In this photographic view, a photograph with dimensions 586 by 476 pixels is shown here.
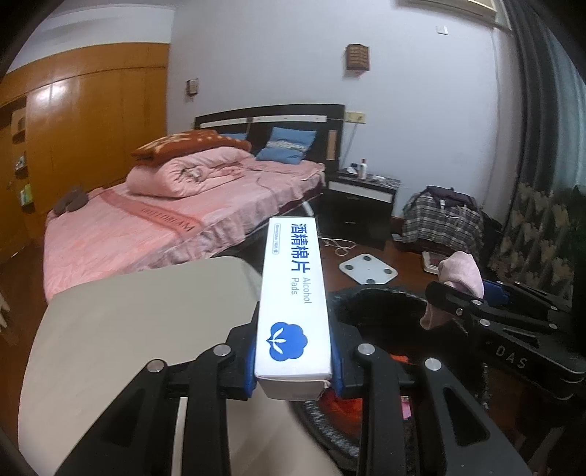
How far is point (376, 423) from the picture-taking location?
44 millimetres

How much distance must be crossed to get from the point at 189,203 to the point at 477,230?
6.023ft

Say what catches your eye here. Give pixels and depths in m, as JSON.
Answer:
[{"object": "table", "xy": [147, 315], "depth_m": 0.347}]

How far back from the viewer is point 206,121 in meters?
2.255

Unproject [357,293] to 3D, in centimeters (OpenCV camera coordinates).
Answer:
(11.6, 7.9, 38.8)

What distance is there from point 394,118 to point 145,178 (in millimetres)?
1787

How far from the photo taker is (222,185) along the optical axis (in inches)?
49.82

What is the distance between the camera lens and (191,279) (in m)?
0.445

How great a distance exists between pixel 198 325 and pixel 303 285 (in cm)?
31.2

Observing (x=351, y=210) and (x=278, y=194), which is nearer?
(x=278, y=194)

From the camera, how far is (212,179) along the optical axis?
4.047 ft

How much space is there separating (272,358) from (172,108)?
3.689 metres

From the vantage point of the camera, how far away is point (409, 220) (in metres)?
1.418

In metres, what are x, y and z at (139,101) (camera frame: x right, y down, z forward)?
(-2.208, -2.135, 2.120)

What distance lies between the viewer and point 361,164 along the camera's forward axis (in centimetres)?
141.8

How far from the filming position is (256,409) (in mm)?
230

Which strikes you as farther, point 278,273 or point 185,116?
point 185,116

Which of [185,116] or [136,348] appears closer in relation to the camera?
[136,348]
